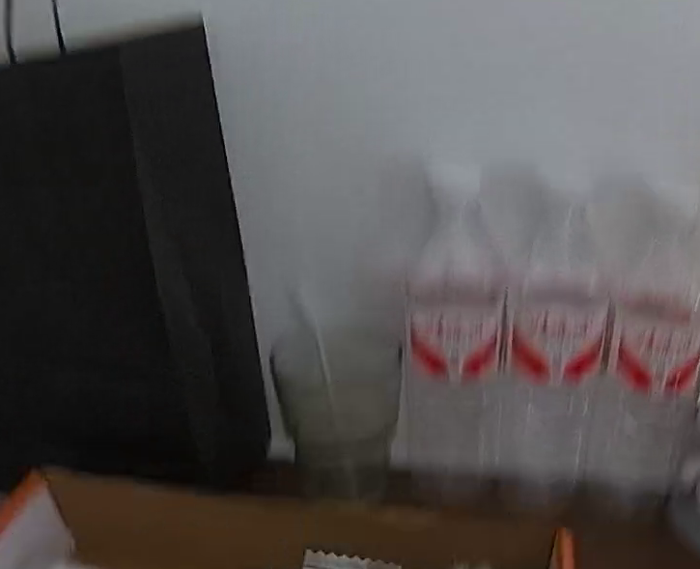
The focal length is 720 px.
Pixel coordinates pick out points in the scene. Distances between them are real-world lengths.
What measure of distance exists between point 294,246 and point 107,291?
0.444ft

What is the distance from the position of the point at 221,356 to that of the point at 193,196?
4.30 inches

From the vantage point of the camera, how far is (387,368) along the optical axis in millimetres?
465

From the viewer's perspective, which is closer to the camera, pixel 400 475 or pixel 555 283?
pixel 555 283

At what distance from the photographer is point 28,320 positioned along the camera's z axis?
411 millimetres

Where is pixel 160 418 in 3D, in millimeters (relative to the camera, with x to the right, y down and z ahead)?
(-113, 78, 413)

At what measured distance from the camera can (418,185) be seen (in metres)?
0.439

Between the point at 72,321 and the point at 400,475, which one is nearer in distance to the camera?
the point at 72,321

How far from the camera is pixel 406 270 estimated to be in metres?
0.451

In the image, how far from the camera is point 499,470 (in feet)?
1.471

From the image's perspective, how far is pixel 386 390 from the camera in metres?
0.462

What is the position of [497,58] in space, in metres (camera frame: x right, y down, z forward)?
(0.084, -0.133, 0.397)

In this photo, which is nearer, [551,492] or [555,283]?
[555,283]

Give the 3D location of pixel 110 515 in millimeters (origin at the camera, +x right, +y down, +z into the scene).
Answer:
(-150, 139, 413)

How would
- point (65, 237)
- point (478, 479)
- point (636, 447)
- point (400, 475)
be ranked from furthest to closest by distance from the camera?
point (400, 475) → point (478, 479) → point (636, 447) → point (65, 237)

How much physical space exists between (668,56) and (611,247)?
4.73 inches

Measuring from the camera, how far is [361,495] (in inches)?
18.65

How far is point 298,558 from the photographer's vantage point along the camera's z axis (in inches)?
15.33

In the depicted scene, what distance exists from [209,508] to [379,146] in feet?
0.780

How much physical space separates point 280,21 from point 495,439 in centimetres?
29.0

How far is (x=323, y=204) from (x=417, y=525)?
0.209 meters

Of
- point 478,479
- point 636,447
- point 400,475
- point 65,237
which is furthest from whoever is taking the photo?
point 400,475

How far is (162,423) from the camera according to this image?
0.414 metres
